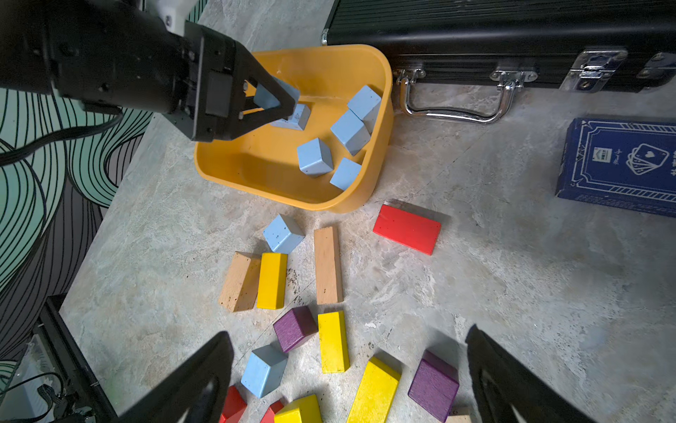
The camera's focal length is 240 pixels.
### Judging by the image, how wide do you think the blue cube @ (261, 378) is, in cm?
Approximately 3.8 centimetres.

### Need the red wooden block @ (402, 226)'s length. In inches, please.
About 2.3 inches, I think.

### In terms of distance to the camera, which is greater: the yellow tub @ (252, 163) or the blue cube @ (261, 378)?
The more distant is the yellow tub.

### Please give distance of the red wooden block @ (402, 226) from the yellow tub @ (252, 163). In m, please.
I get 0.231 metres.

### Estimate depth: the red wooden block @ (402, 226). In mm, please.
Somewhere near 232 millimetres.

